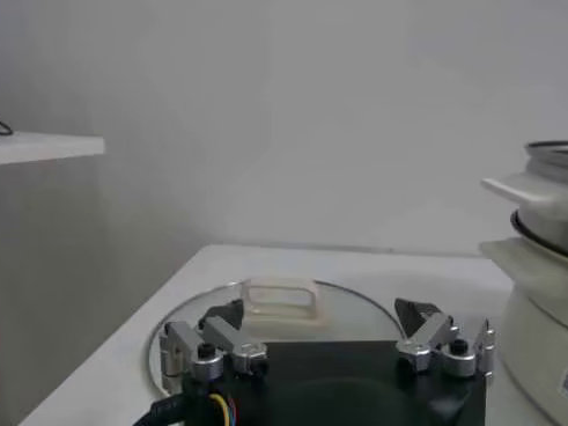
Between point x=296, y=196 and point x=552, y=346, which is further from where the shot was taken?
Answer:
point x=296, y=196
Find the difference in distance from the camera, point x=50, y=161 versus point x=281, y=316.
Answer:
13.4 inches
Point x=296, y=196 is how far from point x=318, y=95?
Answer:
7.1 inches
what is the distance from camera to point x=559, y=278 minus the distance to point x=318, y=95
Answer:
-14.8 inches
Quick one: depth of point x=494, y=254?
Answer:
12.6 inches
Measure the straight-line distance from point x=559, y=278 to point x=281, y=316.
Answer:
10.6 inches
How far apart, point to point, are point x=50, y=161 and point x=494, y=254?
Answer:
31.5 inches
